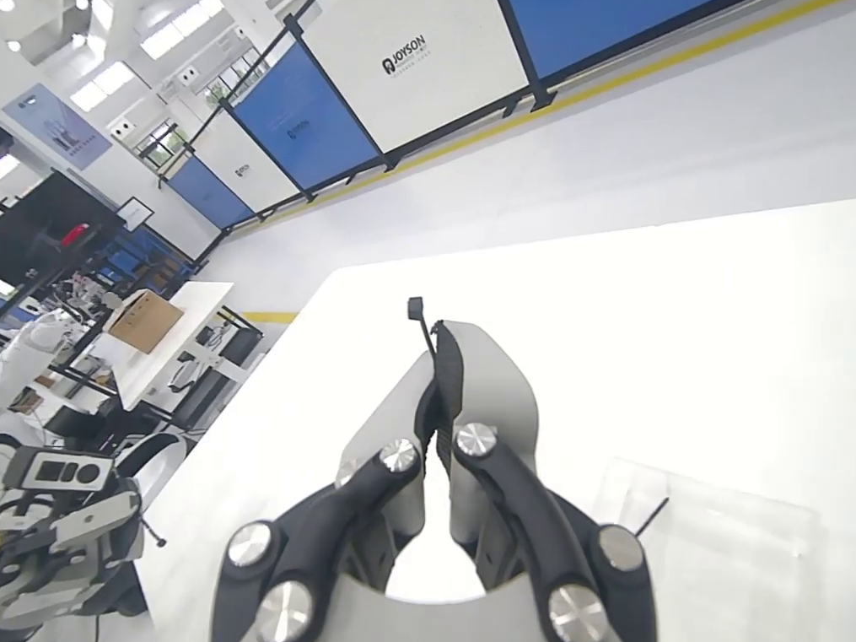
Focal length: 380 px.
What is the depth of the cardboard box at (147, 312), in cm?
160.5
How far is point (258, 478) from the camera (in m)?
0.505
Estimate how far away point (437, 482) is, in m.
0.350
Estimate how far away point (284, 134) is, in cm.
295.2
